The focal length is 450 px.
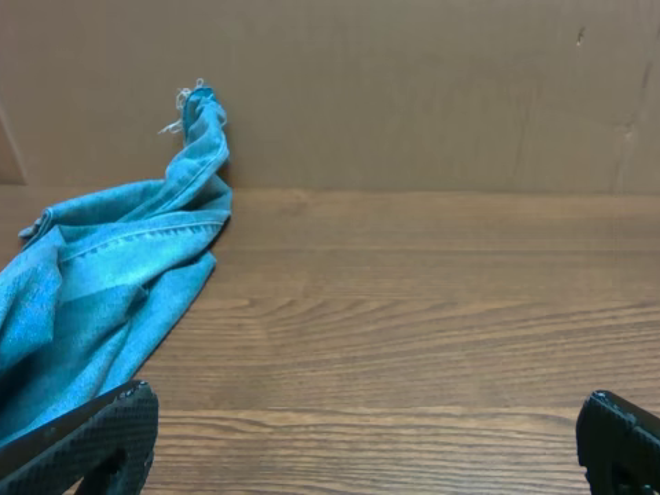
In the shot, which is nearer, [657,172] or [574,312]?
[574,312]

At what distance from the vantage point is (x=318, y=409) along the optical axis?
298mm

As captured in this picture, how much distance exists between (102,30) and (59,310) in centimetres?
37.2

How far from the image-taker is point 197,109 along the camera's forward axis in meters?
0.535

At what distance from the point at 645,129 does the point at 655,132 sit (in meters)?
0.015

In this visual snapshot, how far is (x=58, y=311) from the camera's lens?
12.91 inches

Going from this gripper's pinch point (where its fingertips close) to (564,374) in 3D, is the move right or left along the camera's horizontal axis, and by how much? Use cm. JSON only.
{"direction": "right", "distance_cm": 16.5}

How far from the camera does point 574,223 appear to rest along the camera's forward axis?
20.56 inches

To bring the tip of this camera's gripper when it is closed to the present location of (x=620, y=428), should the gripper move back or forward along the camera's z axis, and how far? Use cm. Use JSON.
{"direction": "back", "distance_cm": 1.9}

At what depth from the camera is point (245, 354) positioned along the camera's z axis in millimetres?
344

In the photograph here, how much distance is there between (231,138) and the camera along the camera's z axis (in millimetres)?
597

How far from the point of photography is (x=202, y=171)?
46.8 cm

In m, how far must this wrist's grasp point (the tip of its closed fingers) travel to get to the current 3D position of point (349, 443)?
0.200

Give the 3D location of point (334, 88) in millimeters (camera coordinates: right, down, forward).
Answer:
(7, -198, 558)

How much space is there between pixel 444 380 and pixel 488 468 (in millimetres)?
70

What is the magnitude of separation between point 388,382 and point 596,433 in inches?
9.35

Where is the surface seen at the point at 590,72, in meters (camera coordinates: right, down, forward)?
(0.326, -0.220, 0.528)

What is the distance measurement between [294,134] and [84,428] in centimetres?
54.2

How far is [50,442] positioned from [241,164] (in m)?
0.566

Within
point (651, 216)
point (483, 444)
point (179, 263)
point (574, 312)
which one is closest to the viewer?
point (483, 444)

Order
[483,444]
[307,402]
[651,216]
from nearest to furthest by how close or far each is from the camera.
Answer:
[483,444] → [307,402] → [651,216]

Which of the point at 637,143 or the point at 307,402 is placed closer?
the point at 307,402

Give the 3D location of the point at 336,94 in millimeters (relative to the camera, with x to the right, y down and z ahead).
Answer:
(9, -192, 561)

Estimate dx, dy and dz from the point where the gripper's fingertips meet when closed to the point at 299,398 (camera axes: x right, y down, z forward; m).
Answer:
(-0.028, 0.069, 0.212)

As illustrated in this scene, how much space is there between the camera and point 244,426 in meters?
0.288

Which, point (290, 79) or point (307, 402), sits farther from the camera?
point (290, 79)

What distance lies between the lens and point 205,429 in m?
0.287
